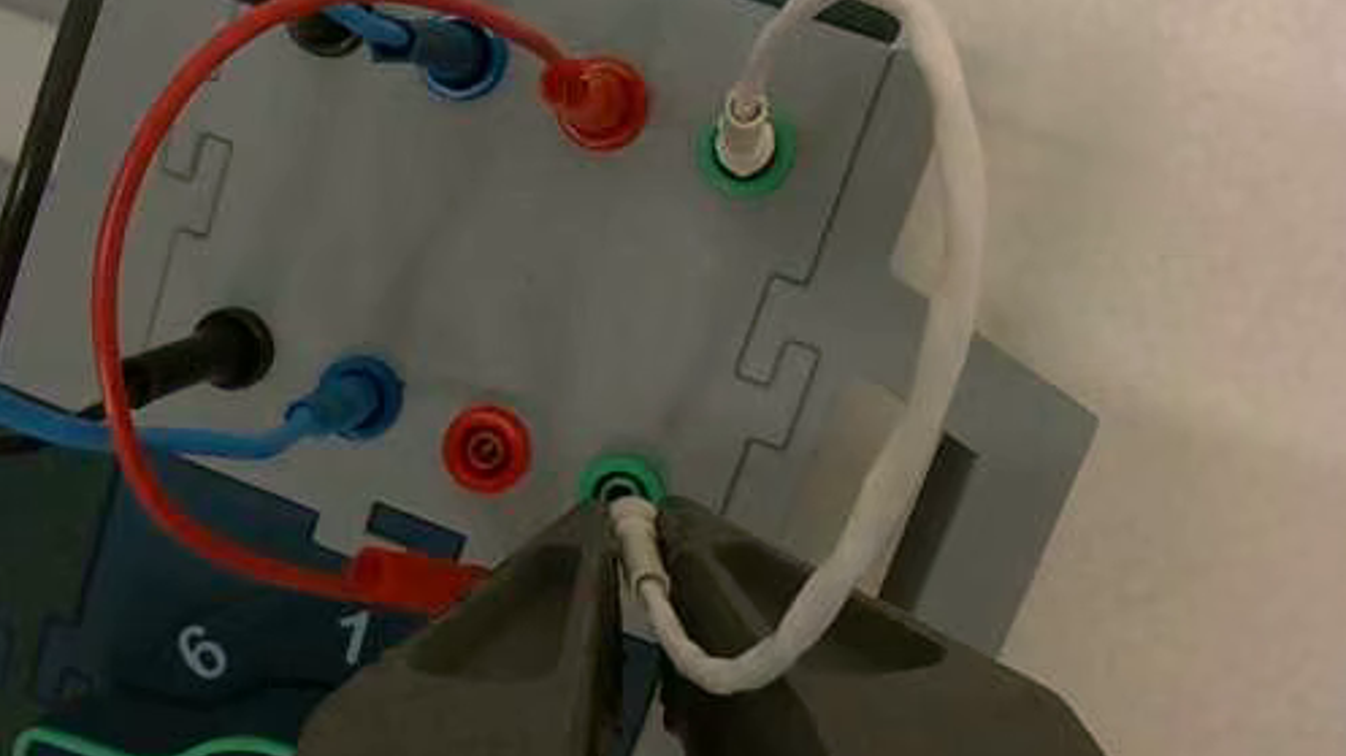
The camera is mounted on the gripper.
the empty red socket z distance from camera: 7 inches.
